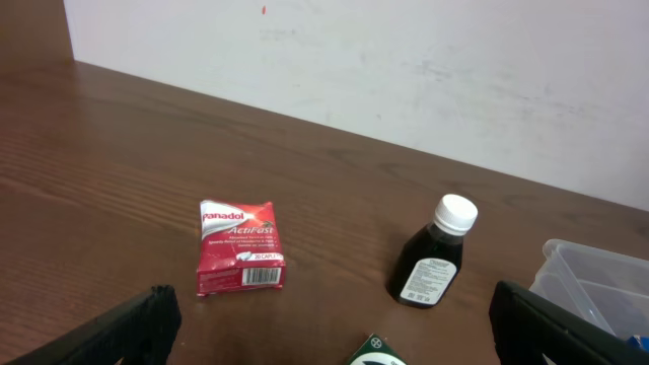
Which of the image's two halves, left or right, should you print if you want the white cap at [456, 212] out of the print?
A: left
B: right
A: left
Cutting the print down the middle and keeping only the left piece, would you still have most of the bottle at [429, 264]?
A: no
B: yes
A: no
Which would take fewer copies to span the length of a table: the white cap at [456, 212] or the red Panadol box at [241, 264]?
A: the red Panadol box
B: the white cap
A: the red Panadol box
Is it false that the red Panadol box at [241, 264] is bigger than the white cap at [456, 212] in real life?
A: no
B: yes
A: no
